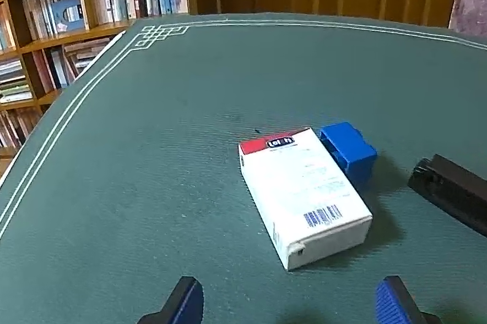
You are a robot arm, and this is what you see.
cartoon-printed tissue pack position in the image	Not in the image
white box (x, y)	(304, 197)
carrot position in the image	Can't see any carrot
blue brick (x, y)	(348, 150)
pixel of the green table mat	(128, 214)
